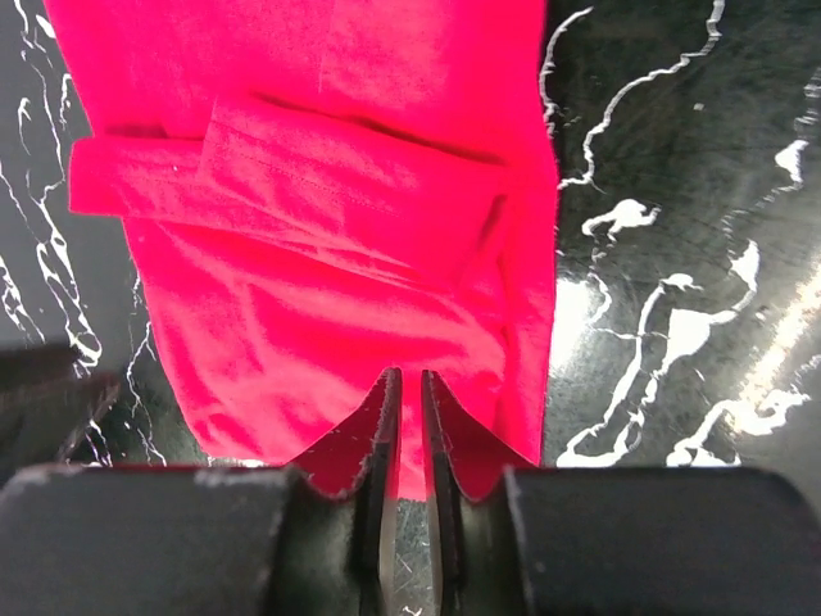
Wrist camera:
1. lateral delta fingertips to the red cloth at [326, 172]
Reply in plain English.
To line the gripper up with the red cloth, it needs to move 28 mm left.
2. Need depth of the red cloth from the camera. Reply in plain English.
Seen from the camera, the red cloth lies at a depth of 167 mm.
